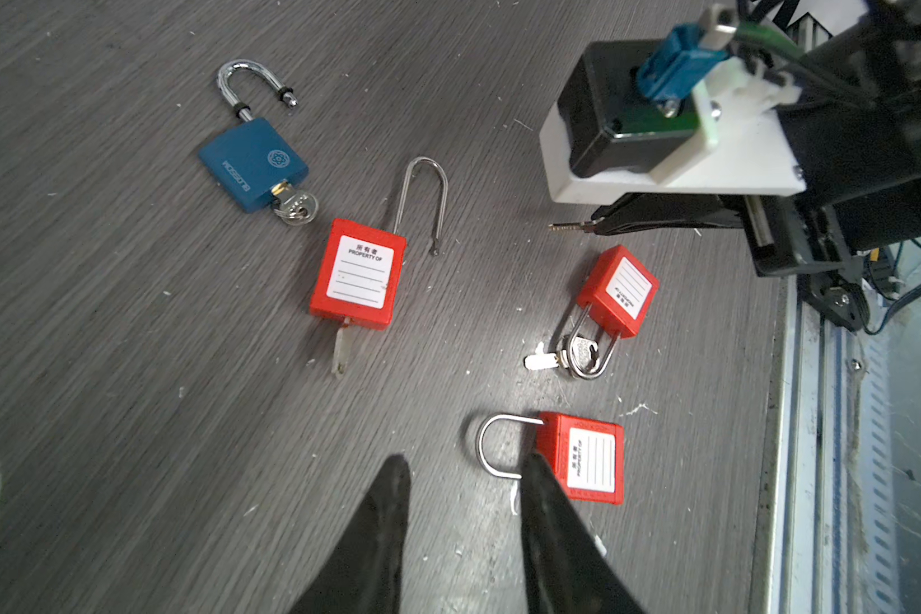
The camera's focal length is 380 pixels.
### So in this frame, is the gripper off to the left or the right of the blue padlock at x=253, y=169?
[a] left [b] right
[b]

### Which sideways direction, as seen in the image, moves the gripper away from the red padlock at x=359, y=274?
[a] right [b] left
[a]

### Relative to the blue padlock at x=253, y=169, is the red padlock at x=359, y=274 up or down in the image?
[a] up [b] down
[b]

